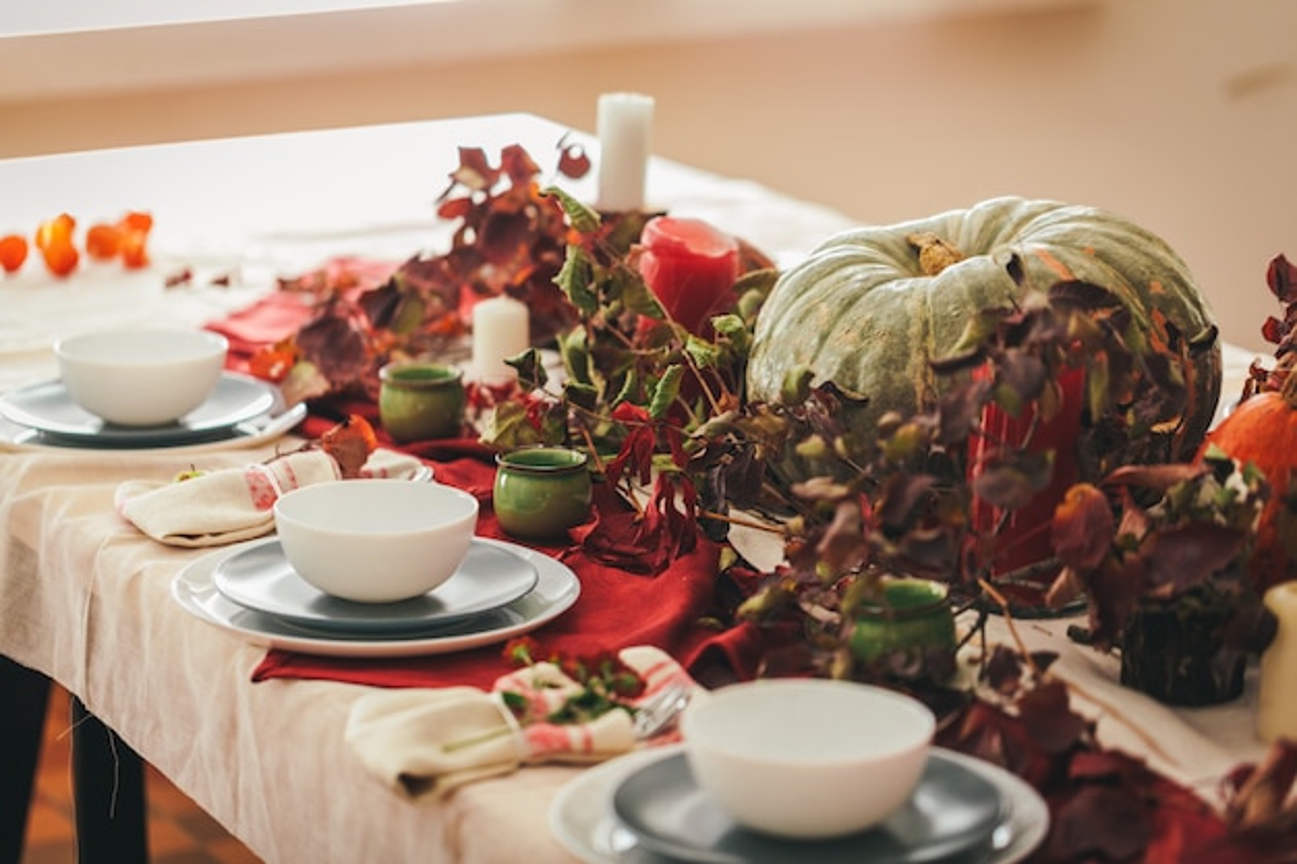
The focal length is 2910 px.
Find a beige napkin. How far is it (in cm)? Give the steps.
Pixel: (487, 730)
Edge pixels: (355, 751), (690, 684)
Size in the image = √((690 − 355)² + (751 − 684)²) = 342 px
Physical size ≈ 20.9 cm
Depth = focal length × physical size / size in the image = 2910 × 20.9 / 342 = 177.8 cm
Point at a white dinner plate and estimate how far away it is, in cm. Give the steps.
Pixel: (438, 643)
Edge pixels: (185, 610), (574, 601)
Size in the image = √((574 − 185)² + (610 − 601)²) = 389 px
Physical size ≈ 26.2 cm
Depth = focal length × physical size / size in the image = 2910 × 26.2 / 389 = 196.0 cm
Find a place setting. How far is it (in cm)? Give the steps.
Pixel: (376, 574)
Edge pixels: (177, 574), (574, 574)
Size in the image = 574 − 177 = 397 px
Physical size ≈ 26.7 cm
Depth = focal length × physical size / size in the image = 2910 × 26.7 / 397 = 195.7 cm
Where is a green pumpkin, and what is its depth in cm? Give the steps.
Pixel: (960, 276)
Edge pixels: (757, 322), (1196, 289)
Size in the image = √((1196 − 757)² + (322 − 289)²) = 440 px
Physical size ≈ 32.9 cm
Depth = focal length × physical size / size in the image = 2910 × 32.9 / 440 = 217.6 cm
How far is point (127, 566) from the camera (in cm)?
214.0
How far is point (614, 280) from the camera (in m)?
2.30
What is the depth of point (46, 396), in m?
2.52
